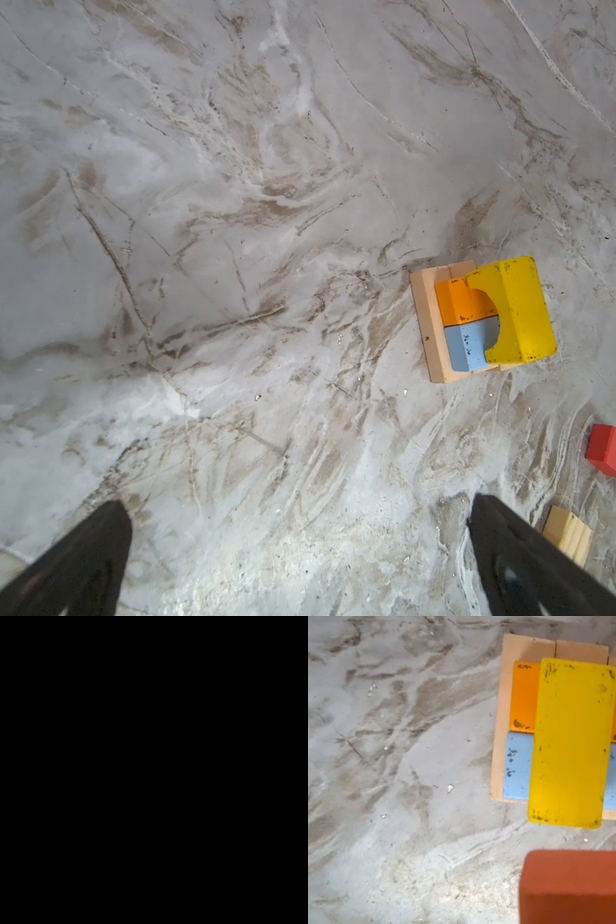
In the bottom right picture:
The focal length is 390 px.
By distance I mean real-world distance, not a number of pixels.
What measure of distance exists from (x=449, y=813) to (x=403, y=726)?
0.048 metres

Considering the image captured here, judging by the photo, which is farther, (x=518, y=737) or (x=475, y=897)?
(x=475, y=897)

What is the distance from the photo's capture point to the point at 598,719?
5.17 inches

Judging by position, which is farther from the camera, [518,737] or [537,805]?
[518,737]

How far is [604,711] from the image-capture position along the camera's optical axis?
0.427ft

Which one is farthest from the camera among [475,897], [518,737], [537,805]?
[475,897]

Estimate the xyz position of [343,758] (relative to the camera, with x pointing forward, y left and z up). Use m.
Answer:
(0.226, 0.055, 0.006)

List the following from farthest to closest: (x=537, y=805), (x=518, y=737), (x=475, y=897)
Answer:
(x=475, y=897)
(x=518, y=737)
(x=537, y=805)

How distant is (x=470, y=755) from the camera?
0.687 ft

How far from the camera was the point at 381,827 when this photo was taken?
229 millimetres

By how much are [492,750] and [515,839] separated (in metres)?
0.046

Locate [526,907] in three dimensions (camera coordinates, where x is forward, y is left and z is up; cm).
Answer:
(8.0, -1.3, -2.6)

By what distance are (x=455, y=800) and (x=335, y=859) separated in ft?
0.229

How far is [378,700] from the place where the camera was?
0.215 m

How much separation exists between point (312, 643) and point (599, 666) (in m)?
0.146

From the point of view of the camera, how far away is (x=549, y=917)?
7.9 cm

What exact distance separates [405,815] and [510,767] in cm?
7.3

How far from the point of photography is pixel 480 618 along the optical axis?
194 millimetres

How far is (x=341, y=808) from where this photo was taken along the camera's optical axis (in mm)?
232

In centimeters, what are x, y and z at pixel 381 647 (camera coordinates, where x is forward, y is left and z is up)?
(20.9, 3.5, 5.6)

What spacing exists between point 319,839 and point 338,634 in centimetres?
9.9

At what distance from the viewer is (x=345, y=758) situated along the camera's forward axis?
0.739 ft
